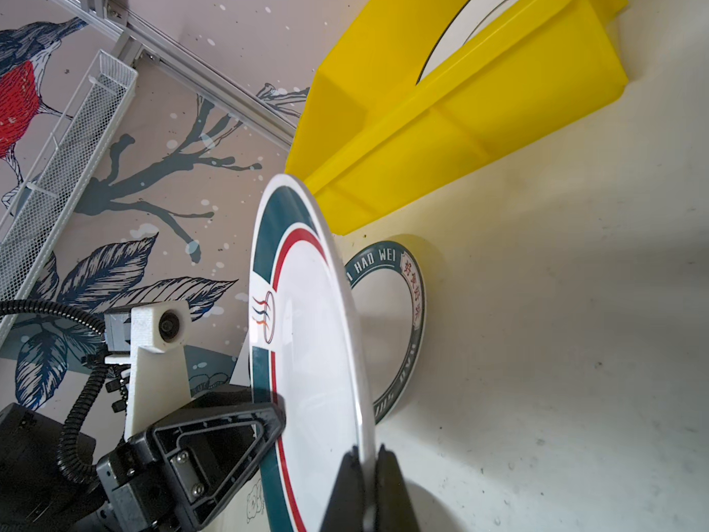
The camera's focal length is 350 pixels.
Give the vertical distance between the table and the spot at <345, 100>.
44 mm

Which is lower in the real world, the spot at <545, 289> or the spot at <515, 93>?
the spot at <545, 289>

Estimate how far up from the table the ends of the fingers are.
137 mm

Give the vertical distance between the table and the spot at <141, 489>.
158 mm

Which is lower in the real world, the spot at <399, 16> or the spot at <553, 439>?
the spot at <553, 439>

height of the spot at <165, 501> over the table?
143 mm

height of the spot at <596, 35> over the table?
56 mm

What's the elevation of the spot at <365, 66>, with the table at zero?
52 mm

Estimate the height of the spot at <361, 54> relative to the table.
66 mm

